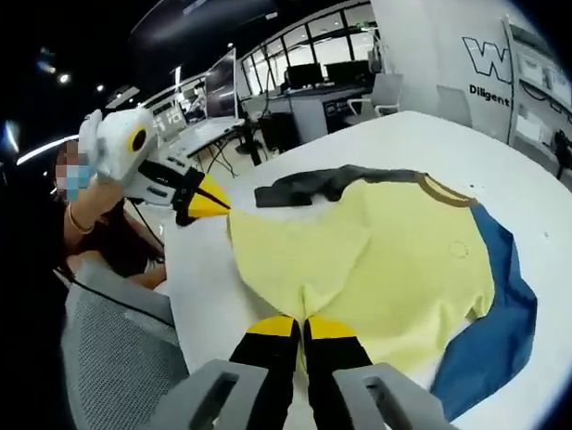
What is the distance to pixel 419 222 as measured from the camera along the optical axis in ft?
0.816

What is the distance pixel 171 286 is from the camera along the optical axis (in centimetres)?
28.6

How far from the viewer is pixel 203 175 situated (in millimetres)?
215

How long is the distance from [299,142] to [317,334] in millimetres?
2539

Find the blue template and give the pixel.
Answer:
(495, 342)

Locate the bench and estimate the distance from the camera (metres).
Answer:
[203, 309], 0.236 metres

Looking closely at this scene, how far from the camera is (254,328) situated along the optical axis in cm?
8.2

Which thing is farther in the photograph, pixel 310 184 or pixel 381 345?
pixel 310 184

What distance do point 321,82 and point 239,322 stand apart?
308.7 centimetres

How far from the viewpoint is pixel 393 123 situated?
638 mm

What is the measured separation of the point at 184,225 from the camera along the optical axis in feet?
1.383

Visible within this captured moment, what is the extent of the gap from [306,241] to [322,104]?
194.9cm

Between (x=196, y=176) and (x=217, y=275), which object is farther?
(x=217, y=275)

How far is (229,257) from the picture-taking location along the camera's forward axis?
0.302 m

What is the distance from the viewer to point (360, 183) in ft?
1.164

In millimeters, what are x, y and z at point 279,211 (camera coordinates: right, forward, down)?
(-12, 358, -7)

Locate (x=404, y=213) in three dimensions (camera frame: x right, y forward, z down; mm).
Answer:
(188, 271, -5)

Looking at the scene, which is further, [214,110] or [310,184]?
[214,110]

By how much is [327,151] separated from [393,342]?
0.480 meters
